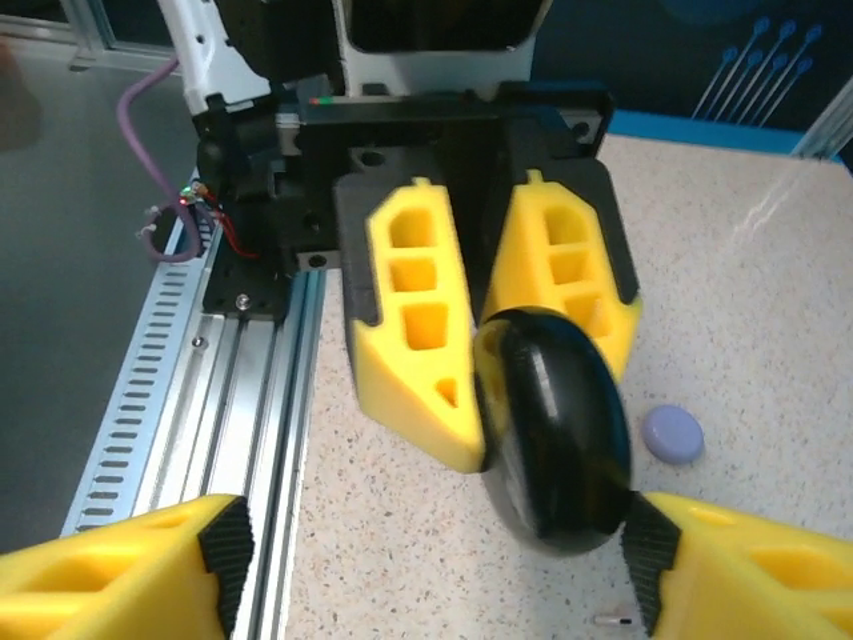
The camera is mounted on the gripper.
If the camera wanted to lean toward the case at (556, 434), which way would it lean, right or left? Right
Is a leftward sweep from the image centre the one that risks meeting the case at (556, 434)? No
